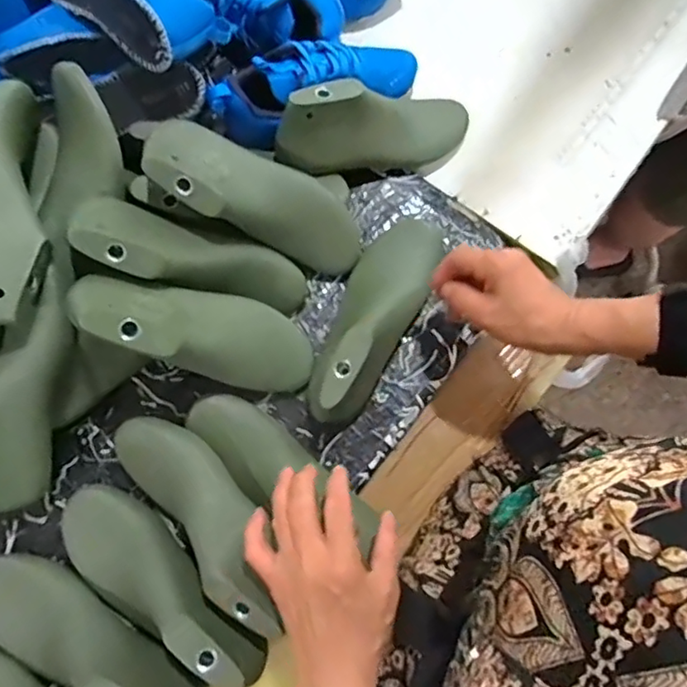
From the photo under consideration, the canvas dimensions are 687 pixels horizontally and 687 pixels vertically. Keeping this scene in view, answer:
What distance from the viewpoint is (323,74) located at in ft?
1.817

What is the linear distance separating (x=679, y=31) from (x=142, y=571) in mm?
800

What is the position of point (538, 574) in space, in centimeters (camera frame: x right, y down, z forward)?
(8.2, 9.6, 24.8)

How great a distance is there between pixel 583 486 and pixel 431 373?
300 millimetres

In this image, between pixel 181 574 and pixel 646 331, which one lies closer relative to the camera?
pixel 646 331

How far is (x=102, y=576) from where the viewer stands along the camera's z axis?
48.8cm

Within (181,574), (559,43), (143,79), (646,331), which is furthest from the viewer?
(559,43)

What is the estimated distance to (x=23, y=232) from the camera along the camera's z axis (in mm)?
449

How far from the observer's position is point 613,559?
0.730 ft

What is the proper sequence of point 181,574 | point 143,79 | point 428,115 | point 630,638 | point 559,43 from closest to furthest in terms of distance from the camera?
point 630,638, point 181,574, point 143,79, point 428,115, point 559,43

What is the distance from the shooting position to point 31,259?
44.3 cm

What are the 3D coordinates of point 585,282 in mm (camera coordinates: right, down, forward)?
(604, -154, 1446)

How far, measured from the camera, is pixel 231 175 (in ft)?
1.573

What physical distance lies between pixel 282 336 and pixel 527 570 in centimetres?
30.9

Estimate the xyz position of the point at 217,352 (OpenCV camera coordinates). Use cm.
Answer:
(-9.9, 0.7, 46.3)

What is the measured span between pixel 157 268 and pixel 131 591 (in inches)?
10.06

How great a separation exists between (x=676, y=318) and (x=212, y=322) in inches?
13.26

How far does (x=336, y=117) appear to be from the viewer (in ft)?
1.762

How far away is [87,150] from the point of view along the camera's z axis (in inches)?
19.13

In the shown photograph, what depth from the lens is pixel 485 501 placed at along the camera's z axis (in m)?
0.423

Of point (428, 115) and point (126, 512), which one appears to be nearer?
point (126, 512)

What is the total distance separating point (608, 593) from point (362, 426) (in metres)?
0.334

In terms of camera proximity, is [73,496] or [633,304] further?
[73,496]
